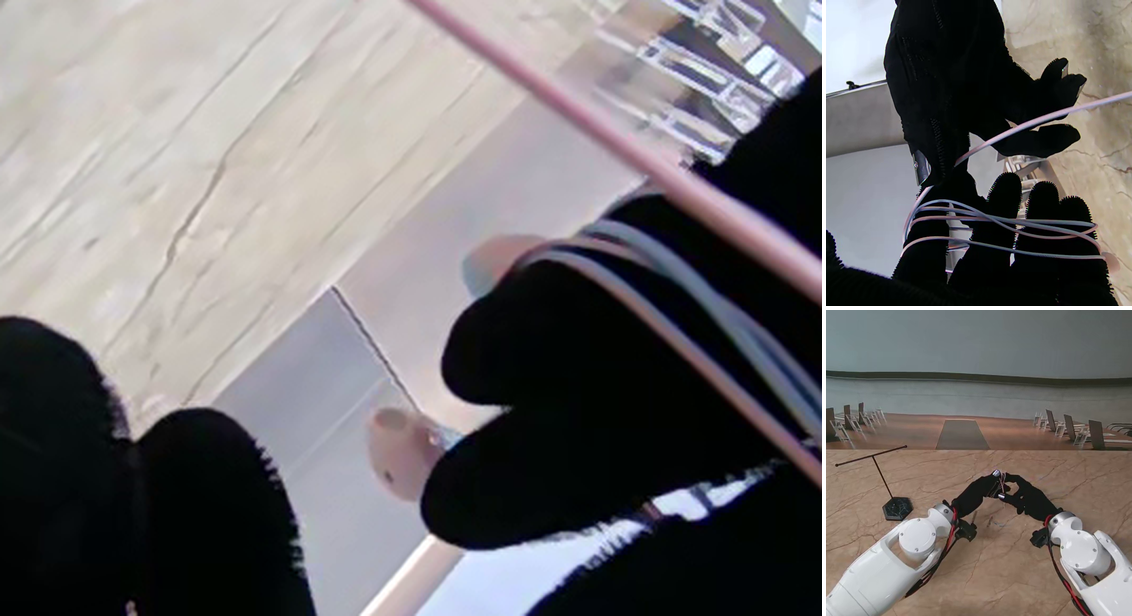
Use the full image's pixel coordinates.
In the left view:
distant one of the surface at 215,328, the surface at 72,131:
the surface at 215,328
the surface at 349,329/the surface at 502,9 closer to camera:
the surface at 502,9
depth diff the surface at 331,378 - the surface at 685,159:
-8.4 inches
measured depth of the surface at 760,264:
5.8 inches
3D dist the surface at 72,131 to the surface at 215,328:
7.3 inches
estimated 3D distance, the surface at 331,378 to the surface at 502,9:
7.4 inches
